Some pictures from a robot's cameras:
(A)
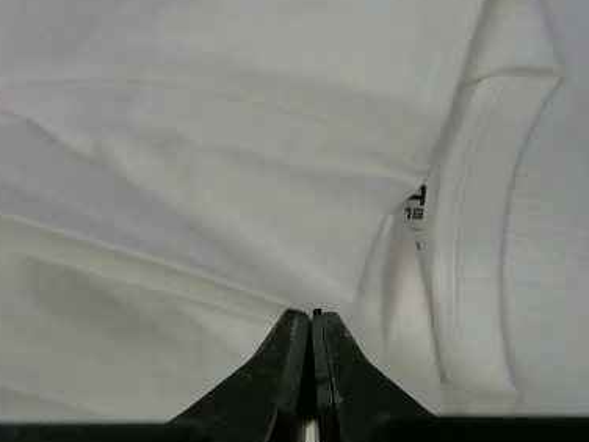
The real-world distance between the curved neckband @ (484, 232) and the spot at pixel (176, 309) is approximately 141 millimetres.
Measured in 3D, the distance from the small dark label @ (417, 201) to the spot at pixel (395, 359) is 70 millimetres.
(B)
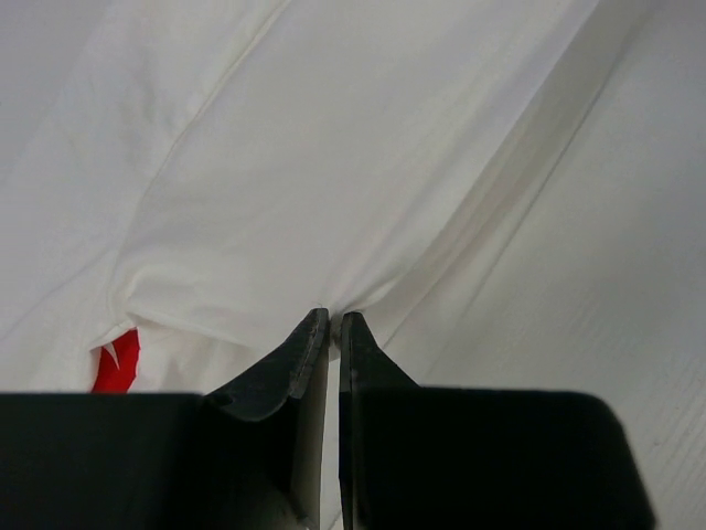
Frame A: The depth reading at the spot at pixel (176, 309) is 279 millimetres.
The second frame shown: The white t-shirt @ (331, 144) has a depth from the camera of 219 millimetres.
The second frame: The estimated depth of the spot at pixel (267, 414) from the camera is 64 millimetres.
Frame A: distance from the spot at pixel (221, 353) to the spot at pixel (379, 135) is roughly 120 millimetres
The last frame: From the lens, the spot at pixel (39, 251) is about 235 millimetres away.
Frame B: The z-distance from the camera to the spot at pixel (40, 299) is 232 millimetres.
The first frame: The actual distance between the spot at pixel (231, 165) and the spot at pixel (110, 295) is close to 81 millimetres.
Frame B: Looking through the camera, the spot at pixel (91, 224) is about 232 millimetres away.
